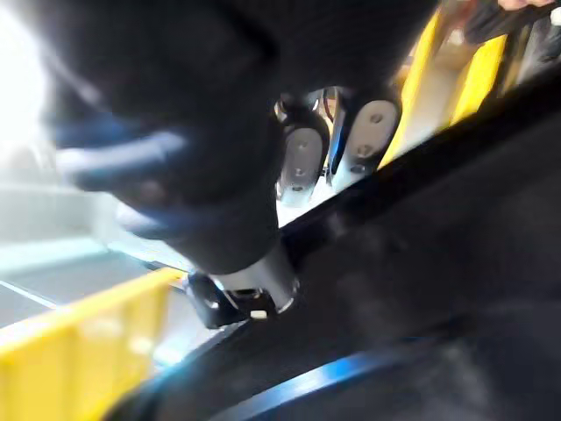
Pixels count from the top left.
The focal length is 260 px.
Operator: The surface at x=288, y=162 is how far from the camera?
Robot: 10.4 cm
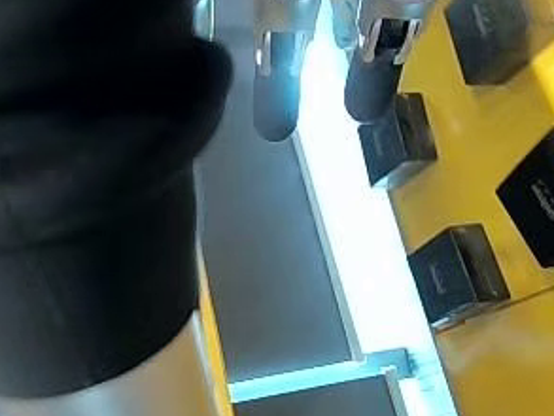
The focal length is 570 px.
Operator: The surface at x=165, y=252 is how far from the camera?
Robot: 7.1 cm
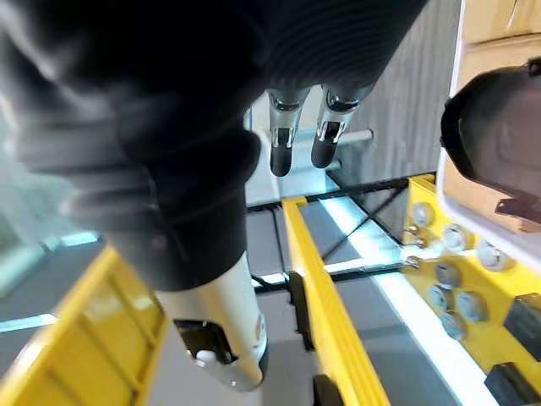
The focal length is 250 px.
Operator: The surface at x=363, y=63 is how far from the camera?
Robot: 7.6 cm
